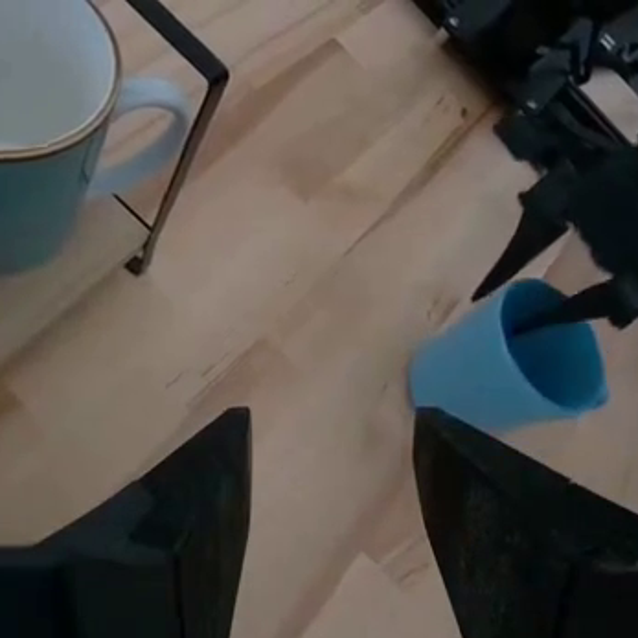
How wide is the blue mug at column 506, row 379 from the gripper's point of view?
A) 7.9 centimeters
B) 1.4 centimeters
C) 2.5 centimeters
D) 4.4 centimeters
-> A)
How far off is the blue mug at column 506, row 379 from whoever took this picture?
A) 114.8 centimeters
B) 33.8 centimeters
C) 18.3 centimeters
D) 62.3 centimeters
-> B)
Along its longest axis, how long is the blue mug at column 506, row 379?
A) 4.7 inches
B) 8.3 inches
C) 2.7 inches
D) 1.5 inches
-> A)
